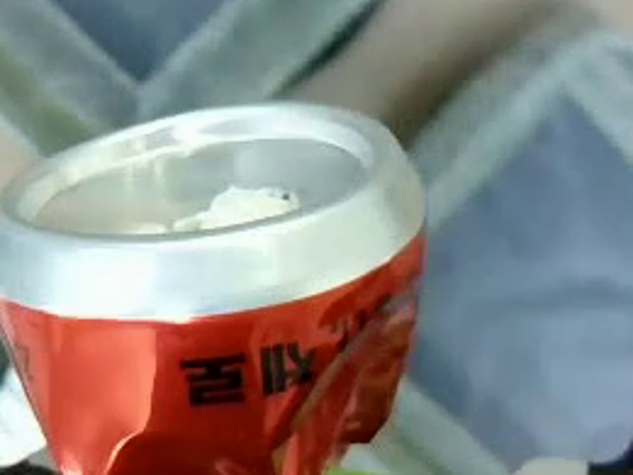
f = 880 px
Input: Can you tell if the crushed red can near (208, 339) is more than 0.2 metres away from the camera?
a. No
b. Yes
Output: a.
